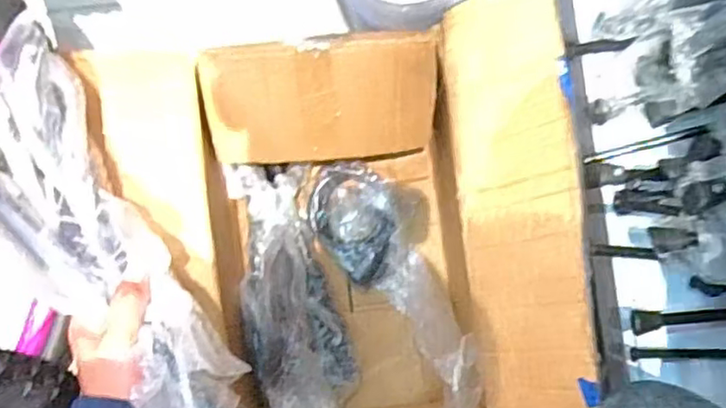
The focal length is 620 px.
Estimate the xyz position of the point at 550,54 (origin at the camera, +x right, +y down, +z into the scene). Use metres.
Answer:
(0.158, -0.124, 0.547)

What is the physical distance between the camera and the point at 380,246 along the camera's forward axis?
739mm

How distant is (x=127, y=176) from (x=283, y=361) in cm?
22.9

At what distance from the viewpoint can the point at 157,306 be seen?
491mm

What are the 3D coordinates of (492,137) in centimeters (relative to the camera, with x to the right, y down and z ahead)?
(11.8, -5.9, 58.4)

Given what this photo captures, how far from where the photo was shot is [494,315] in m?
0.569

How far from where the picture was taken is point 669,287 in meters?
0.589

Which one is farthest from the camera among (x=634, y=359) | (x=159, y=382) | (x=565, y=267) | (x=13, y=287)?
(x=13, y=287)

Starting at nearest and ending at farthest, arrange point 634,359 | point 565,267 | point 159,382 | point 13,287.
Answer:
1. point 159,382
2. point 565,267
3. point 634,359
4. point 13,287

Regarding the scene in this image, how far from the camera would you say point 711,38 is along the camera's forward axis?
53.0cm

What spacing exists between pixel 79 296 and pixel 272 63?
283 millimetres

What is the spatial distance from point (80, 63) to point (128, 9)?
0.246 metres

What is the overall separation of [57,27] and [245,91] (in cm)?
29.2

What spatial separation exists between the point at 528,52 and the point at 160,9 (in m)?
0.476

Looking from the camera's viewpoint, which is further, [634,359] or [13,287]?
[13,287]

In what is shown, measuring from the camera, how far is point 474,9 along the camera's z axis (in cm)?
57.3

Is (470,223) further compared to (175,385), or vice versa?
(470,223)

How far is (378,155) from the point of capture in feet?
2.276

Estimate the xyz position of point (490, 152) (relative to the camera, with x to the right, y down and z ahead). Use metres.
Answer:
(0.117, -0.045, 0.586)

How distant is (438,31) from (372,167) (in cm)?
19.1

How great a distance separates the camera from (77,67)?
1.851ft

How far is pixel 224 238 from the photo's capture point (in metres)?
0.712

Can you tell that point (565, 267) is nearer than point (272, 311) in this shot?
Yes
